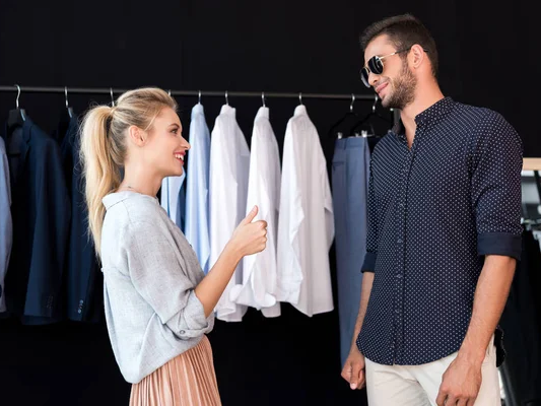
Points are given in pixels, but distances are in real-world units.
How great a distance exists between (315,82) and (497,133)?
7.37 feet

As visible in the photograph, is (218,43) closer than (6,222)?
No

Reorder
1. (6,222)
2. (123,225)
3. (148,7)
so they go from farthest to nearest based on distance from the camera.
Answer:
1. (148,7)
2. (6,222)
3. (123,225)

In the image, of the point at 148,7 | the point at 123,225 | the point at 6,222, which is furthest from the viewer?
the point at 148,7

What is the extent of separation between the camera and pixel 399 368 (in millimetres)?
2131

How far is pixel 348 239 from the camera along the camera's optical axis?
3.47 m

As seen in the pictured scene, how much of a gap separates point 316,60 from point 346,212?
1.11 meters

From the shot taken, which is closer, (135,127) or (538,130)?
(135,127)

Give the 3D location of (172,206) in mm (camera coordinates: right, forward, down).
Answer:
(-456, 3314, 16)

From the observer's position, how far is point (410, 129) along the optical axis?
2307mm

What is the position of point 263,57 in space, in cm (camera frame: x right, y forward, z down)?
(-4, 413, -84)

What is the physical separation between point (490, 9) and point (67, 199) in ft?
9.39

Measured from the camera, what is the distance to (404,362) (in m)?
2.07

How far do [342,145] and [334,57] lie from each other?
84 cm

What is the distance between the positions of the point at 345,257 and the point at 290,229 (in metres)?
0.34

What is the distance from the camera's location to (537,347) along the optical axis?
383 cm

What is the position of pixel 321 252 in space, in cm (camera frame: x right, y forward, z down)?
(24, 343, 24)

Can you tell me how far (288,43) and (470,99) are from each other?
1.18 metres

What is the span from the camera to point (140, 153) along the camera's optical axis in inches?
83.9

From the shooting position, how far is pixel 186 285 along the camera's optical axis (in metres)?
1.89

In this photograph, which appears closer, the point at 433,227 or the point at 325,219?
the point at 433,227

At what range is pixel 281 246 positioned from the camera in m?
3.33

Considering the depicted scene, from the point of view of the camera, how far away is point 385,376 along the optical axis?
2.18 meters
